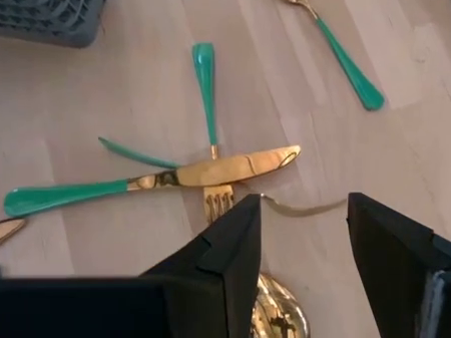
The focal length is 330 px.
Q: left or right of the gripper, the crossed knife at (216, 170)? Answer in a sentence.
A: To grasp the crossed knife at (216, 170), the jaws have to slide left.
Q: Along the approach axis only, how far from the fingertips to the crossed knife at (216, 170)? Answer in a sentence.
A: The gripper's remaining advance to be level with the crossed knife at (216, 170) is 12.9 centimetres.
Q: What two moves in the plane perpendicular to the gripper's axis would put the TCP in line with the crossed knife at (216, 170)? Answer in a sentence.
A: The sideways and vertical offset from the gripper's axis to the crossed knife at (216, 170) is 5.3 centimetres left and 4.0 centimetres down.
